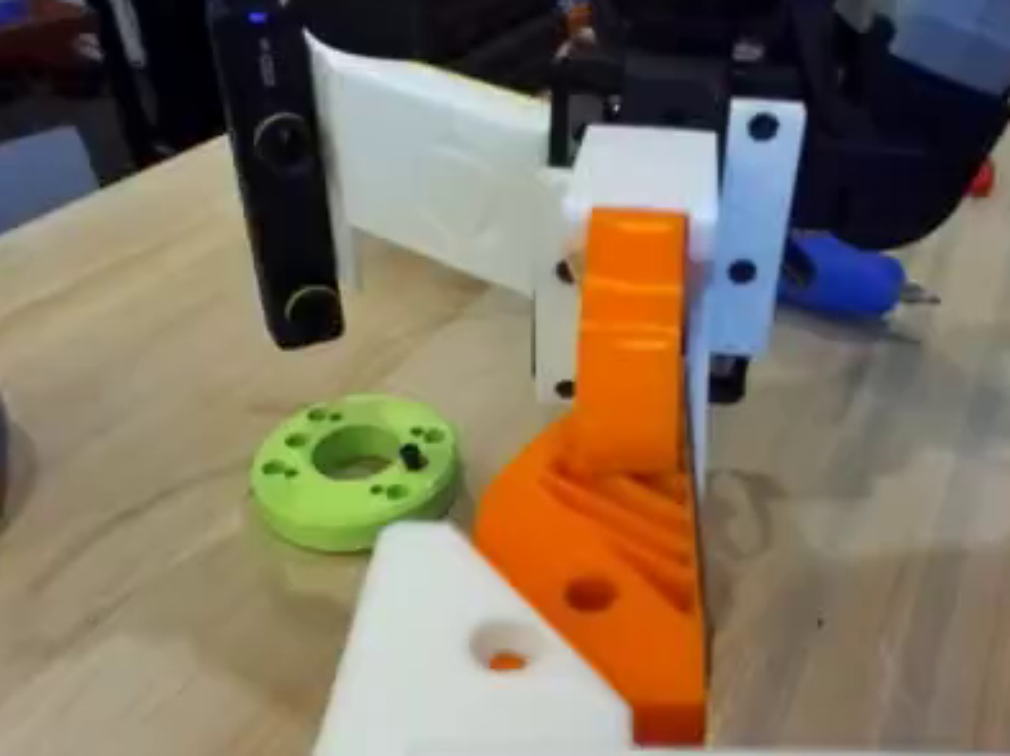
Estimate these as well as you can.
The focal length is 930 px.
In reality, the lime-green disc at 357,460 is 87 millimetres wide.
Measured from the camera, the lime-green disc at 357,460 is 431 millimetres away.
